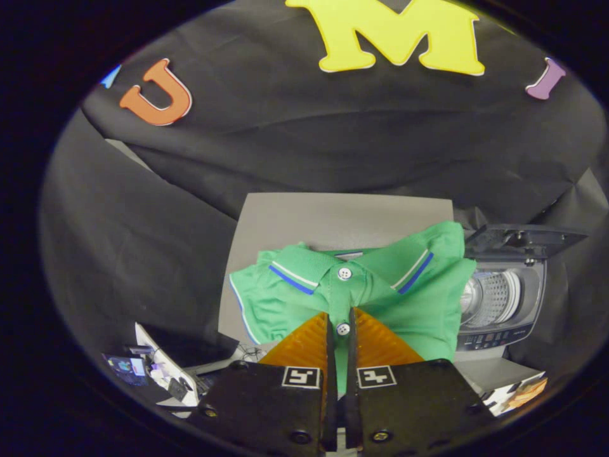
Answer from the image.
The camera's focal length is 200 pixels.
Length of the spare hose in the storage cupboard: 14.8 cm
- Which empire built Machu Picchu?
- The Inca Empire
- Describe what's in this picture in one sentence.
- A two-jawed gripper with orange fingers is at a green polo shirt lying on a grey surface, with a small open washing machine to the right and colourful letters on black fabric behind.
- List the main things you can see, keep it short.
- green polo shirt, gripper jaws, small washing machine, colourful letters, grey board
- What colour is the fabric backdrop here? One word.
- Black
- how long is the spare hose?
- 14.8 cm
- Let me know the depth of the perforated metal drum @ (490, 297). I need it in centimetres. Format: JSON
- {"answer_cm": 46.2}
